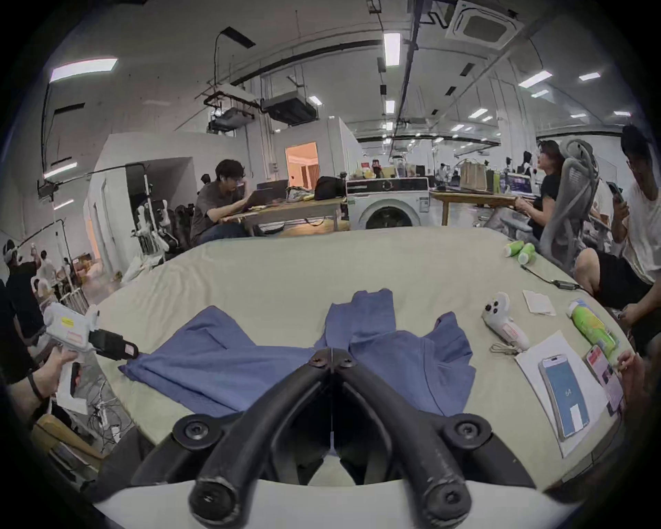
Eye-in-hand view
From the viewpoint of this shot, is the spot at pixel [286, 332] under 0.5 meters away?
yes
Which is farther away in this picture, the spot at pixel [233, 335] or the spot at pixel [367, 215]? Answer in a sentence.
In terms of distance to the camera, between the spot at pixel [233, 335] and the spot at pixel [367, 215] the larger belongs to the spot at pixel [367, 215].
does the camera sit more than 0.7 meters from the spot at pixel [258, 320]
no
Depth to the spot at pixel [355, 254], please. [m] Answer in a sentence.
Measured from the camera, the spot at pixel [355, 254] is 0.732 meters away.
